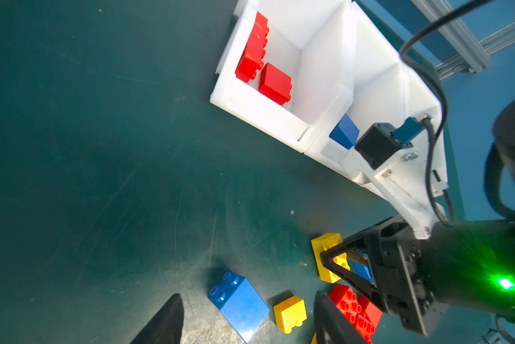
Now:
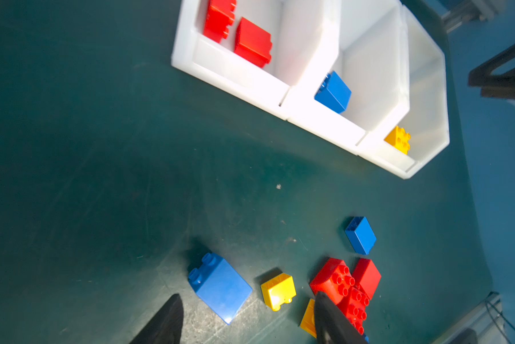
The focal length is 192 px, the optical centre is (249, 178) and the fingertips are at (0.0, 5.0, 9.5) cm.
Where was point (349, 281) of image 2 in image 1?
[356, 308]
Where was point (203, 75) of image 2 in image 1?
[234, 111]
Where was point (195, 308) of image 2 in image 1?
[213, 325]
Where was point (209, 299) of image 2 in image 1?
[231, 317]
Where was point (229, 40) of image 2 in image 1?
[255, 80]
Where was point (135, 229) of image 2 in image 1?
[165, 244]
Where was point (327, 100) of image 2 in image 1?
[339, 137]
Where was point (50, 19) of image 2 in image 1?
[110, 58]
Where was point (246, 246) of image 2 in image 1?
[261, 267]
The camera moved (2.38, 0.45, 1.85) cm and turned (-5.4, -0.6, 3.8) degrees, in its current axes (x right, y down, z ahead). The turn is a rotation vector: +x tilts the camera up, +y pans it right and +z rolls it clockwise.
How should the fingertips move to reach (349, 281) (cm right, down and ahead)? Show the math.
Same point in image 1: (356, 308)
Lens distortion: small
Corrected for the turn = (356, 308) rotated by (5.4, 0.6, -3.8) degrees = (360, 277)
Parallax in x = 360 - 349 = 11 px
Pixels from centre = 360 - 249 = 111 px
Depth = (focal length * move right - pixels from centre * move ahead) / parallax = (192 * 2.38 - 111 * 1.85) / 11 = (456.96 - 205.35) / 11 = 251.61 / 11 = 22.9 cm
Right of the camera ~ 12.0 cm
Down from the camera ~ 11.4 cm
From the fingertips = (right, down, depth) - fingertips = (12.0, 11.4, 22.9) - (0.0, 5.0, 9.5) = (12.0, 6.4, 13.4) cm
Is that point where the fingertips would close? no
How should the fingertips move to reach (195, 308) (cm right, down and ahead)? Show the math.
Same point in image 1: (213, 325)
Lens distortion: small
Corrected for the turn = (213, 325) rotated by (5.4, 0.6, -3.8) degrees = (226, 300)
Parallax in x = 226 - 195 = 31 px
Pixels from centre = 226 - 249 = -23 px
Depth = (focal length * move right - pixels from centre * move ahead) / parallax = (192 * 2.38 - (-23) * 1.85) / 31 = (456.96 - (-42.55)) / 31 = 499.51 / 31 = 16.1 cm
Right of the camera ~ -4.5 cm
Down from the camera ~ 10.1 cm
From the fingertips = (right, down, depth) - fingertips = (-4.5, 10.1, 16.1) - (0.0, 5.0, 9.5) = (-4.5, 5.1, 6.6) cm
Is that point where the fingertips would close? no
